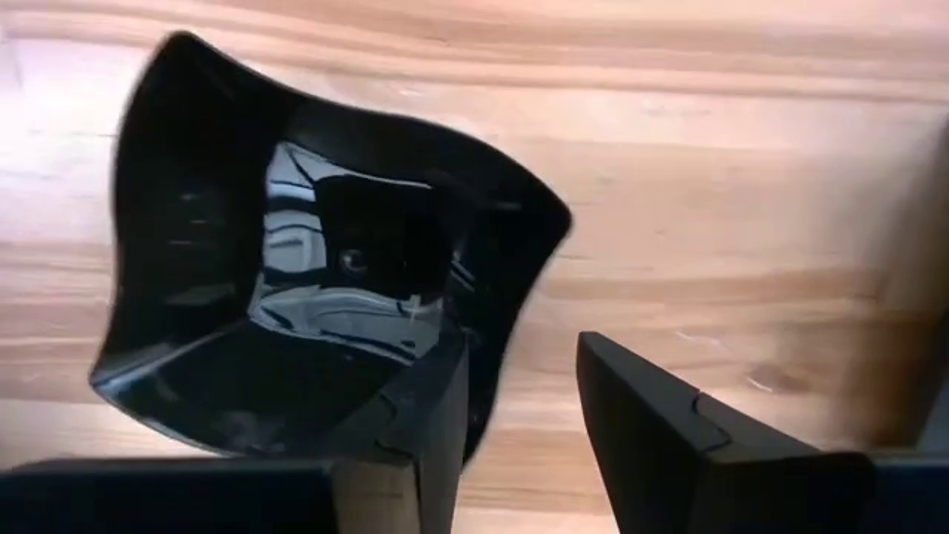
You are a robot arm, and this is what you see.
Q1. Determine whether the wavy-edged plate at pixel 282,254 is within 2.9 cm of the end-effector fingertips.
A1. Nope.

